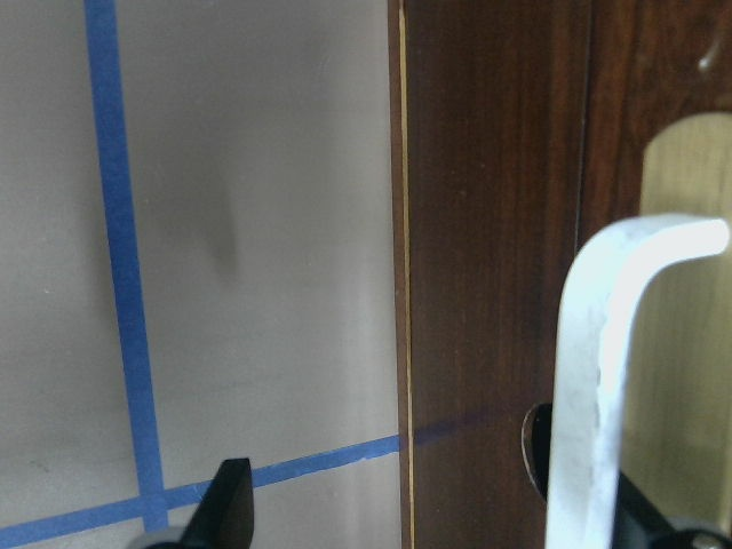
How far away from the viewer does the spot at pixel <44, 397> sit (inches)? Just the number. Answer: 8.6
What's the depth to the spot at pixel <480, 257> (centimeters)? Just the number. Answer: 20.1
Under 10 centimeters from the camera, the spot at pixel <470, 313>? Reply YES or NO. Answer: NO
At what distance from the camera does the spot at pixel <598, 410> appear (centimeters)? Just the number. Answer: 10.7
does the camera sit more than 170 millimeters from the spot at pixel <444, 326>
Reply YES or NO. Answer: YES
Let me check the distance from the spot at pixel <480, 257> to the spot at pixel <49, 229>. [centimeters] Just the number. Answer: 16.5
